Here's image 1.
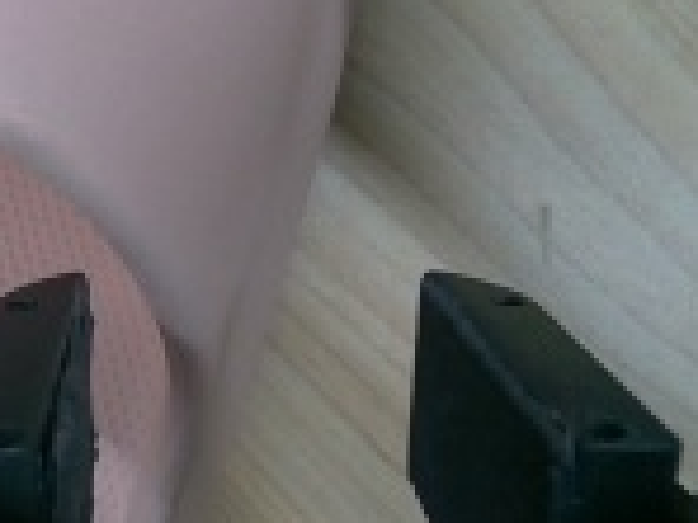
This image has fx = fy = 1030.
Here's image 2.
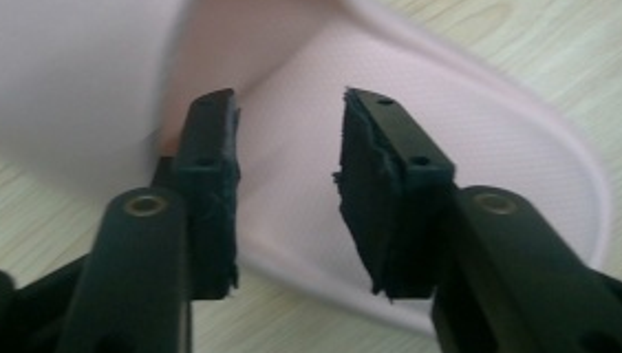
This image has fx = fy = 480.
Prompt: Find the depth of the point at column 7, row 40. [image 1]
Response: It's roughly 8.6 centimeters from the lens.

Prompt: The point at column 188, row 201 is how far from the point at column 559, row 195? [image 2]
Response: I'd say 14.9 centimeters.

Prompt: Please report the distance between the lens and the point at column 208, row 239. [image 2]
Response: I'd say 8.3 centimeters.

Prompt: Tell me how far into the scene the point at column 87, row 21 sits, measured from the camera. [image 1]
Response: Close to 9.3 centimeters.

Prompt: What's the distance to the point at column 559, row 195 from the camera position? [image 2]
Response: 18.2 centimeters from the camera.

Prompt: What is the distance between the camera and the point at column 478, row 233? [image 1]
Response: 17.7 centimeters.

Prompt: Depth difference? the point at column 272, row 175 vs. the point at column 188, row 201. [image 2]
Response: Something like 8.7 centimeters.

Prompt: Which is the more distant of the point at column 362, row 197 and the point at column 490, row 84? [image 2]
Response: The point at column 490, row 84 is further away.

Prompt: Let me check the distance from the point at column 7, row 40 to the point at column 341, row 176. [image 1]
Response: About 9.1 centimeters, straight-line.

